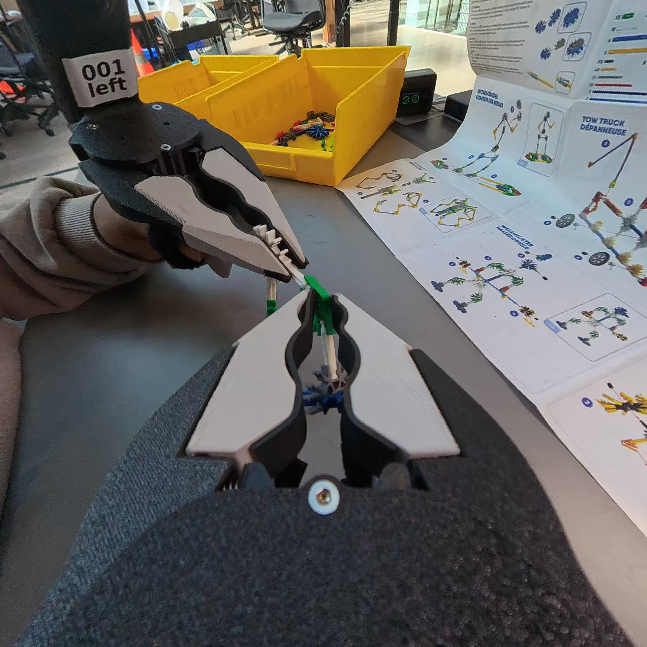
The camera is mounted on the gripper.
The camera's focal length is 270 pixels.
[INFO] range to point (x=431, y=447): 0.065 m
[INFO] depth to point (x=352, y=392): 0.079 m
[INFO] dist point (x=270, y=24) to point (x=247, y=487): 4.102 m
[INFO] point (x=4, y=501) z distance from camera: 0.192 m
